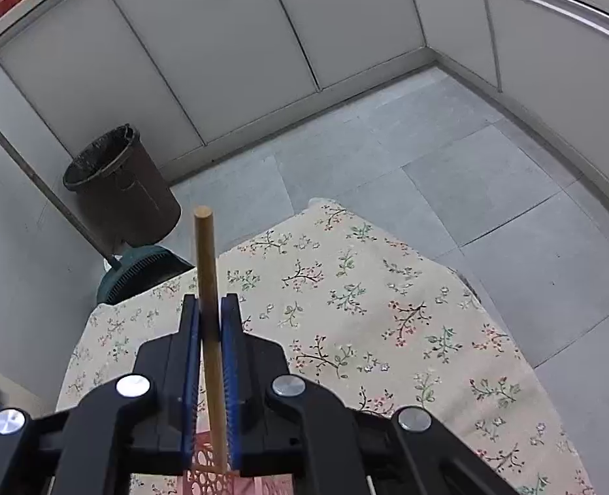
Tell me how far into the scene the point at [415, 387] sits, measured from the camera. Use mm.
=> I'd estimate 391 mm.
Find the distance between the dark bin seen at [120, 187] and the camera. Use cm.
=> Close to 96.4 cm.
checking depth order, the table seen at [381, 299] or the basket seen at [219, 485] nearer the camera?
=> The basket.
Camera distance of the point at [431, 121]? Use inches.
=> About 42.3 in.
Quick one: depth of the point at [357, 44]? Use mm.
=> Roughly 1127 mm from the viewpoint.
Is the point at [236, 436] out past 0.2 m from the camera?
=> No.
